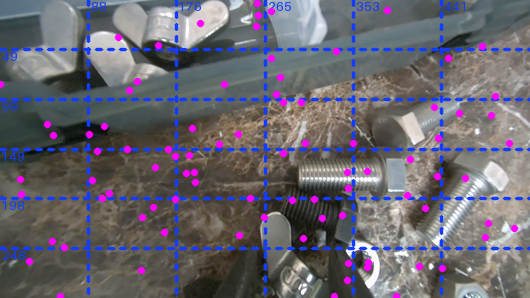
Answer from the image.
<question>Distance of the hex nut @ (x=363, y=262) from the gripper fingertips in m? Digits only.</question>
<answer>0.041</answer>
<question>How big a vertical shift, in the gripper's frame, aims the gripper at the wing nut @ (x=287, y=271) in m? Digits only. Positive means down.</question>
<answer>+0.004</answer>
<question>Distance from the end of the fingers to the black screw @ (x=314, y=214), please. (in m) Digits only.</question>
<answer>0.021</answer>
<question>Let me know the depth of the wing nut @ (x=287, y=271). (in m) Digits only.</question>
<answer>0.093</answer>
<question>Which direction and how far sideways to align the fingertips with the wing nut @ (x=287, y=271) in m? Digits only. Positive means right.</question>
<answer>-0.002</answer>
